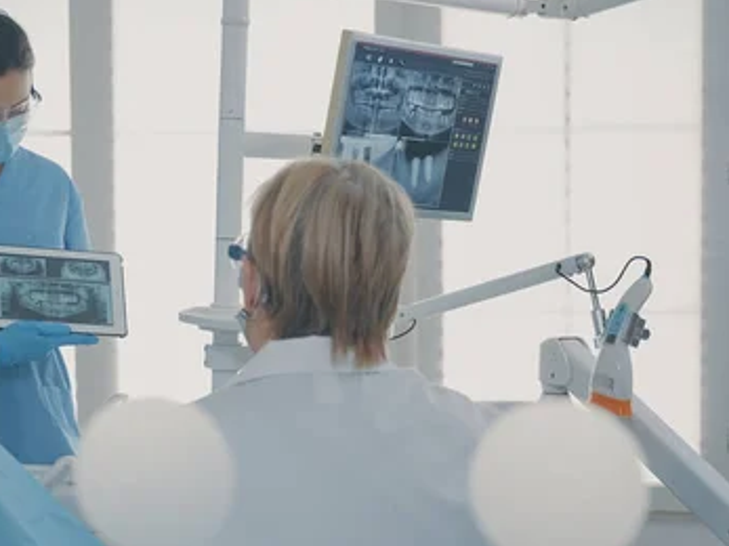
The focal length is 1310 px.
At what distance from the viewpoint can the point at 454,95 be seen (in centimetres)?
208

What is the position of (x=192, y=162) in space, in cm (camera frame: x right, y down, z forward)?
(-45, -29, 340)

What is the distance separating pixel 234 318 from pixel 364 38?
462 mm

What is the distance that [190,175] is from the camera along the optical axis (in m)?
3.40

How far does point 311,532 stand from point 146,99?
2.50 m

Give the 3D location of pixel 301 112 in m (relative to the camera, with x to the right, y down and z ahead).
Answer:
(-0.16, -0.41, 3.37)

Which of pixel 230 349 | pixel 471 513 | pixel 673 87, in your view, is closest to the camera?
pixel 471 513

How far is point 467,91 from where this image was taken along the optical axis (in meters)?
2.09

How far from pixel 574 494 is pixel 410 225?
0.94 feet

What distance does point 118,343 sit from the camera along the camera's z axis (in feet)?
11.2

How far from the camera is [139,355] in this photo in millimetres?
3422

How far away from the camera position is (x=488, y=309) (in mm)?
3388

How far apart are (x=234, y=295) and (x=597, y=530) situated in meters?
0.90

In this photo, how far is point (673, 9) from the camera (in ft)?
10.9

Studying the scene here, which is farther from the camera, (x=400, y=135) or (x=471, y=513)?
(x=400, y=135)

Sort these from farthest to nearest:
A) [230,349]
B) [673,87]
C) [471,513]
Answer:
1. [673,87]
2. [230,349]
3. [471,513]

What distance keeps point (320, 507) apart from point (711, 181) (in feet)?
8.02

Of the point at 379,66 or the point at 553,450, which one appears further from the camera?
the point at 379,66

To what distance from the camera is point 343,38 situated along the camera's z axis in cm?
196

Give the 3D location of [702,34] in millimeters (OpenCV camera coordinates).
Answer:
(839, -592, 3298)

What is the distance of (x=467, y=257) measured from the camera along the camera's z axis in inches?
133

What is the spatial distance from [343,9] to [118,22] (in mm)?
585

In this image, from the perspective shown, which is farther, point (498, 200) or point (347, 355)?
point (498, 200)
